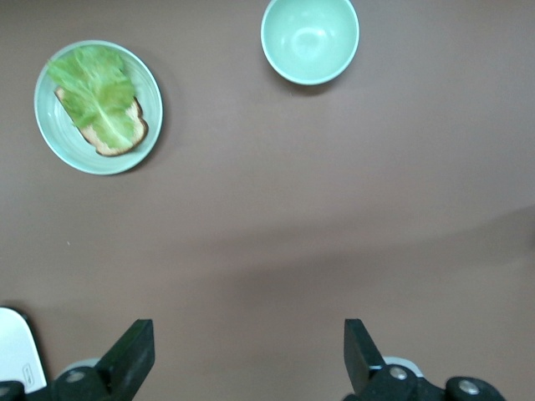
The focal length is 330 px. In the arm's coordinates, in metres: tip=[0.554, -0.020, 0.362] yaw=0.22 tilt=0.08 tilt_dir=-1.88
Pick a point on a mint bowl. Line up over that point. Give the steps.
Mint bowl: pixel (310, 40)
Where the gripper would land: (273, 205)
Error right in the image ≈ 0.059 m
Error up in the image ≈ 0.252 m
Image right, in the arm's axes = (cos(yaw), sin(yaw)) = (cos(0.22), sin(0.22)) = (0.976, 0.218)
Image up, in the arm's axes = (-sin(yaw), cos(yaw)) = (-0.218, 0.976)
Move = error right × image right + error up × image up = 0.059 × (0.976, 0.218) + 0.252 × (-0.218, 0.976) = (0.003, 0.259) m
Target = tip + move = (0.554, -0.020) + (0.003, 0.259) = (0.557, 0.239) m
Length of the move = √(0.003² + 0.259²) = 0.259 m
Lined up already (within 0.02 m)? 0.259 ≥ 0.02, so no
